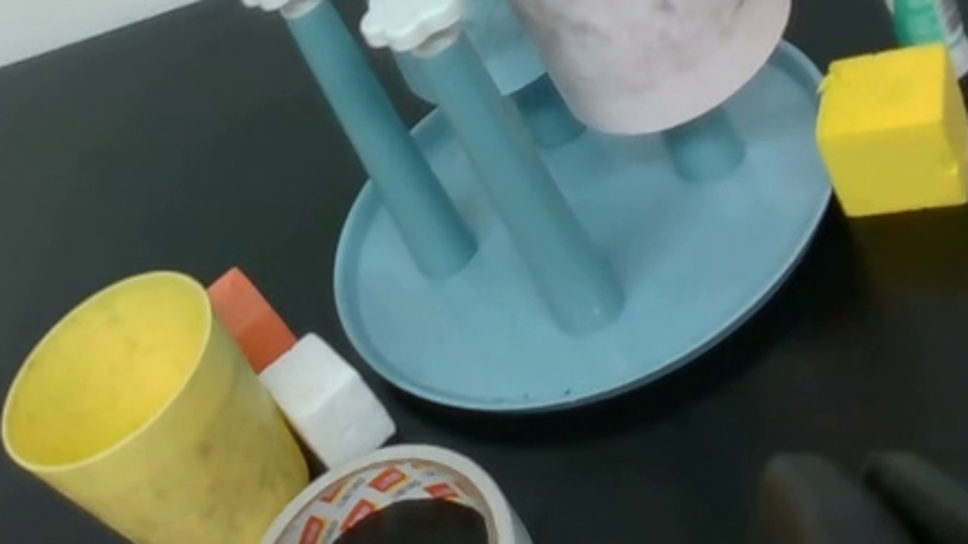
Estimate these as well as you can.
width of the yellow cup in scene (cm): 6.4
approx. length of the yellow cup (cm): 9.0
